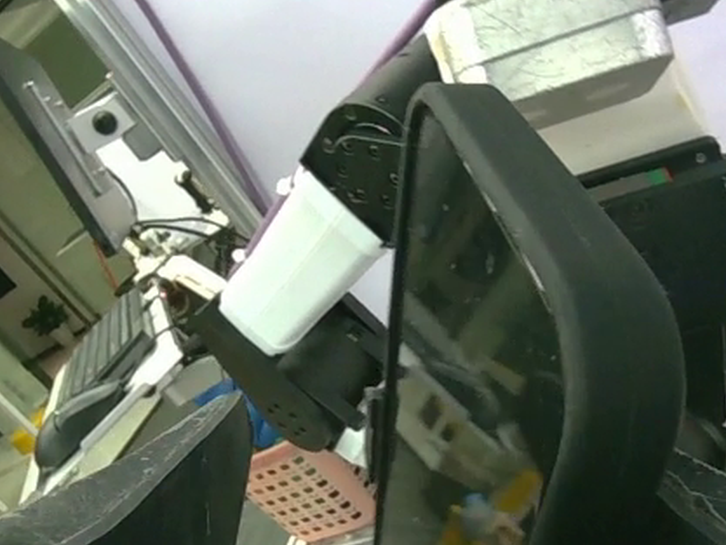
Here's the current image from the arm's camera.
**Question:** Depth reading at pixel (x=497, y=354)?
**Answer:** Around 93 mm.

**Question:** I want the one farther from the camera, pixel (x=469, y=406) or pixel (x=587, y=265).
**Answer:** Pixel (x=469, y=406).

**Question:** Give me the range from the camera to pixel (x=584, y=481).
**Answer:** Around 71 mm.

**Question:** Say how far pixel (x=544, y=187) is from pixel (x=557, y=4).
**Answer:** Around 73 mm.

